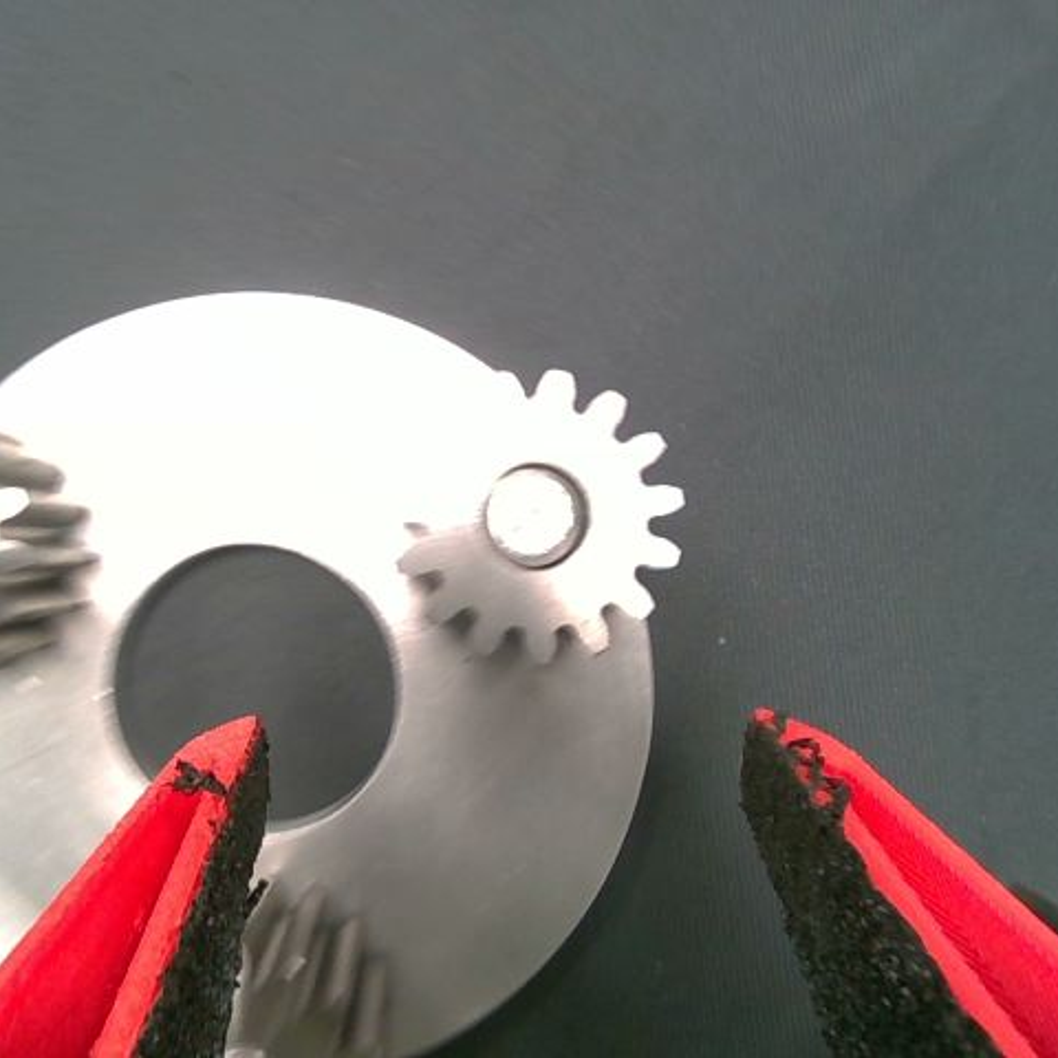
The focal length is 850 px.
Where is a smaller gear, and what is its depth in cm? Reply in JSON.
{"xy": [545, 541], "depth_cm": 13.6}
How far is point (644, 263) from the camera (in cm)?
15.7
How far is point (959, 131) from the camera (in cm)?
15.8
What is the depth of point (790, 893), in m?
0.083
